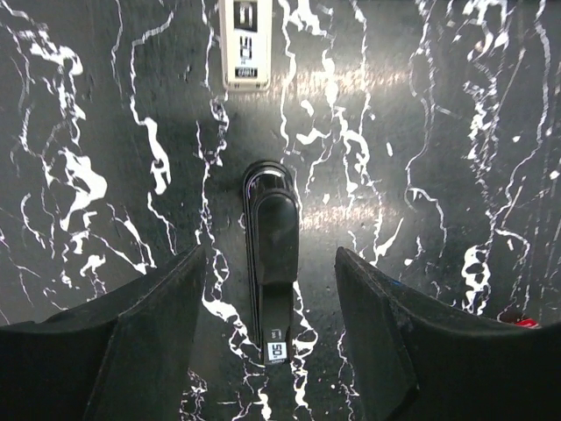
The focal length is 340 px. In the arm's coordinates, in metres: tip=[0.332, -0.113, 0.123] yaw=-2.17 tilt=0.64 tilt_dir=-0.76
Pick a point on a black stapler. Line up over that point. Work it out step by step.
Black stapler: pixel (269, 199)
Spot straight below the gripper: (260, 223)
Gap right in the image ~ 0.005 m
Gap up in the image ~ 0.014 m
Image right, in the arm's axes = (cos(yaw), sin(yaw)) = (cos(-2.17), sin(-2.17)) = (-0.564, -0.826)
Image up, in the arm's axes = (-sin(yaw), cos(yaw)) = (0.826, -0.564)
Move = gap right * image right + gap up * image up = 0.005 * (-0.564, -0.826) + 0.014 * (0.826, -0.564) = (0.009, -0.012) m
Goal = tip + move = (0.332, -0.113) + (0.009, -0.012) = (0.341, -0.125) m
Distance to move = sqrt(0.009**2 + (-0.012)**2) = 0.015 m
Already lined up (within 0.02 m)? 0.015 < 0.02, so yes
